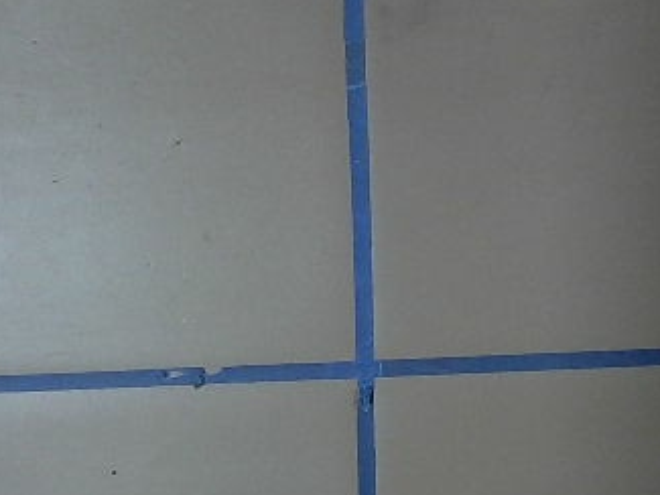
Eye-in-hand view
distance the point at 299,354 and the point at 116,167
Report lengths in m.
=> about 0.139 m
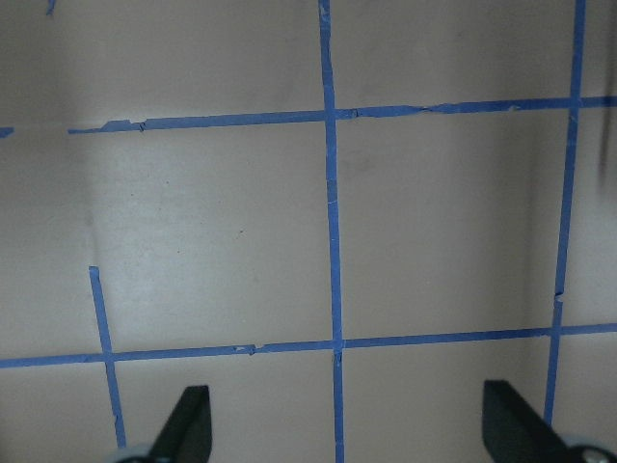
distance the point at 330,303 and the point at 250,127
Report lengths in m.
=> about 0.196 m
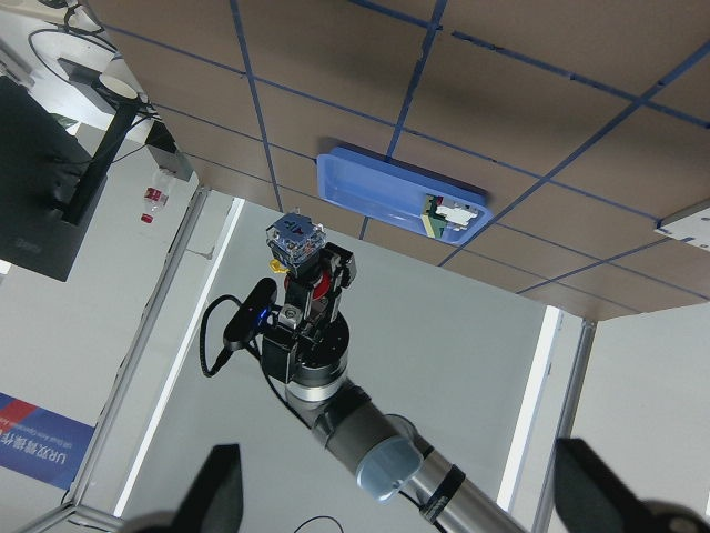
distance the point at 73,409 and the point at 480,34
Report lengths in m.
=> about 2.553 m
